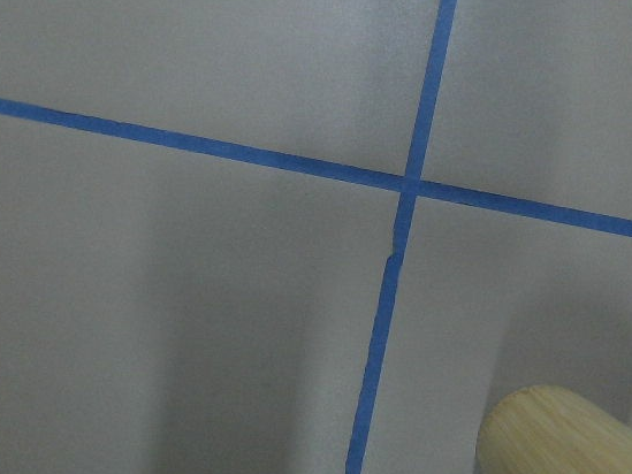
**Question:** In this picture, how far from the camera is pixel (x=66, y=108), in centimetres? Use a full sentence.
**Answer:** Looking through the camera, pixel (x=66, y=108) is about 34.1 centimetres away.

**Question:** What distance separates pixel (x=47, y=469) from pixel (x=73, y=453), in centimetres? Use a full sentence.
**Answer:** The distance from pixel (x=47, y=469) to pixel (x=73, y=453) is 1.9 centimetres.

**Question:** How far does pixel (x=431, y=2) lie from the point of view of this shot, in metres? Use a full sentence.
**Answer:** Pixel (x=431, y=2) has a depth from the camera of 0.325 metres.

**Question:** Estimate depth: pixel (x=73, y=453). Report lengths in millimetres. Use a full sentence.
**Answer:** Pixel (x=73, y=453) is at a depth of 342 millimetres.

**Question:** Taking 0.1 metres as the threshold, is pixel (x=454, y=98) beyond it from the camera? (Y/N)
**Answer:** Y.

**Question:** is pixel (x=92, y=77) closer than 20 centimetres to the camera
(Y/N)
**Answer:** N.

